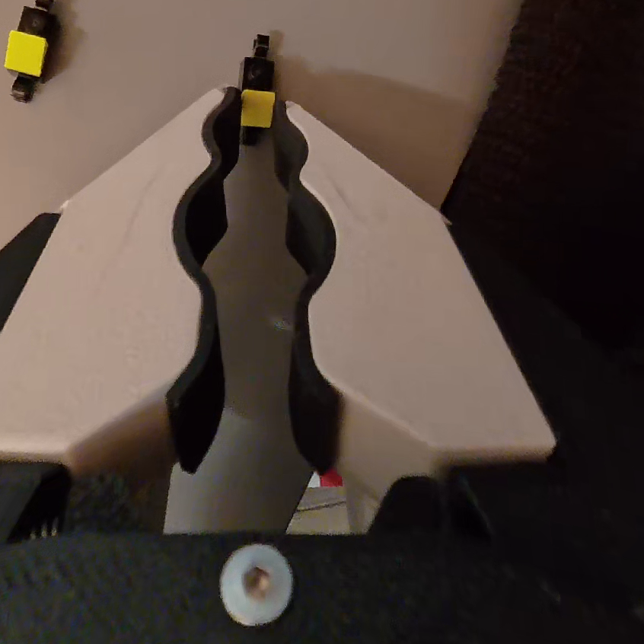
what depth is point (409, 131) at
16.8 cm.
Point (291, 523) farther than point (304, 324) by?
9.5 cm.
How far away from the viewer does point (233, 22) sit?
14.8 cm.
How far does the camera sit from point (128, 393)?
7.2 cm.
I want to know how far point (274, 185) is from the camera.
15.8 cm.
